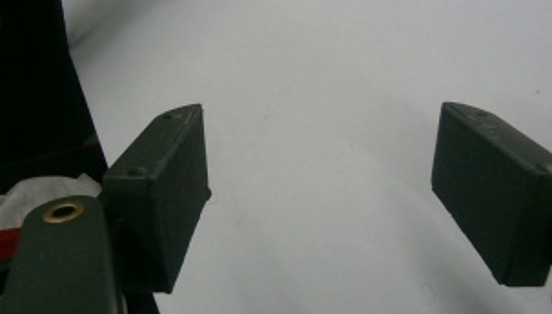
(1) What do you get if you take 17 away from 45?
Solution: Twenty-eight
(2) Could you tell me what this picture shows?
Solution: Two dark gripper fingers are held apart over an empty white surface, with a crumpled pale item and a bit of red at the left edge.
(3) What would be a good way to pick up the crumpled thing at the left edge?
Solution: Pinch a fold gently
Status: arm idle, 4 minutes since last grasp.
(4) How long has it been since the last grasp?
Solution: It has been 4 minutes since the last grasp.
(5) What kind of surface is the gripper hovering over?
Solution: It is over a plain, smooth white surface.
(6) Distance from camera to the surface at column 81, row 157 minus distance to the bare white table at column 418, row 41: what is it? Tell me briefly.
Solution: The surface at column 81, row 157 is farther by 22 cm.
